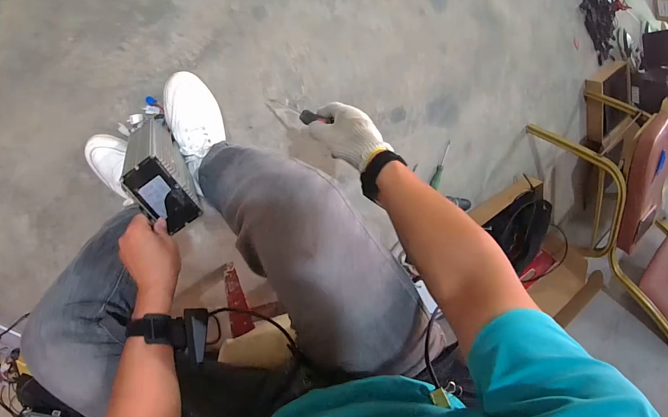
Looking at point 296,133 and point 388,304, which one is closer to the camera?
point 388,304

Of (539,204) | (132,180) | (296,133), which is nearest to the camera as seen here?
(132,180)

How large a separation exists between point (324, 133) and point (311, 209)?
0.869 ft

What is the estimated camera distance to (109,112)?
55.6 cm

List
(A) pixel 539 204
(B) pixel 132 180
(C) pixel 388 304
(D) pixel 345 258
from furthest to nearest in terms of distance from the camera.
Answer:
(A) pixel 539 204 > (B) pixel 132 180 > (C) pixel 388 304 > (D) pixel 345 258

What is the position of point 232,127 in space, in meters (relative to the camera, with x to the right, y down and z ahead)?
(-0.205, -0.164, 0.682)

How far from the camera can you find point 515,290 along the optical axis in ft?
0.982

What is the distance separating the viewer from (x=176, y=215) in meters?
0.464

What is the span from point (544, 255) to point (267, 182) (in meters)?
1.042

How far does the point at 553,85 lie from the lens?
897 mm

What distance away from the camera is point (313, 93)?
0.719 m

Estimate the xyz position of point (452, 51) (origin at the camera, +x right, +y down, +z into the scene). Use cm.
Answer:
(30.6, -36.5, 76.8)

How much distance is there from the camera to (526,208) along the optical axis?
950 millimetres

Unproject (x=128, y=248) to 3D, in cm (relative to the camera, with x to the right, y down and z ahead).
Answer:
(-24.2, 5.6, 37.0)

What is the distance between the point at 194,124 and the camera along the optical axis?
586 mm

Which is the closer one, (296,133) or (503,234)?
(296,133)

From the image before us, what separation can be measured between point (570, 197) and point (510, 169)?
0.364 m

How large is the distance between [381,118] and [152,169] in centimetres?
53.9

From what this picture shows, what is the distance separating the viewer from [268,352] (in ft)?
1.732

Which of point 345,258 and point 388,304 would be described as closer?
point 345,258

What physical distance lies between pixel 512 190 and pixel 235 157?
2.765 feet

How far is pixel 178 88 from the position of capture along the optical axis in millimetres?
568

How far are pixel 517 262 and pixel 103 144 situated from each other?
114.8 centimetres
